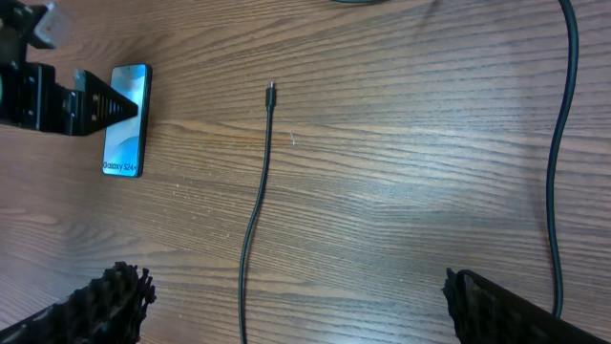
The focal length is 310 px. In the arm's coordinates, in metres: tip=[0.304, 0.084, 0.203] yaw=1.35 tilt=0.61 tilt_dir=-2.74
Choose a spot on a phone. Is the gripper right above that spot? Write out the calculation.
Phone: pixel (132, 76)
Where the gripper would land: (387, 219)
Offset right in the picture ≈ -0.342 m
Offset up in the picture ≈ 0.181 m
Picture right, in the arm's axes = (cos(yaw), sin(yaw)) = (cos(1.35), sin(1.35)) = (0.219, 0.976)
Picture up, in the arm's axes = (-sin(yaw), cos(yaw)) = (-0.976, 0.219)
Move = offset right × picture right + offset up × picture up = -0.342 × (0.219, 0.976) + 0.181 × (-0.976, 0.219) = (-0.252, -0.294) m
Target = tip + move = (0.304, 0.084) + (-0.252, -0.294) = (0.052, -0.210) m
Length of the move = √((-0.252)² + (-0.294)²) = 0.387 m
Lined up (within 0.02 m)? 0.387 ≥ 0.02, so no
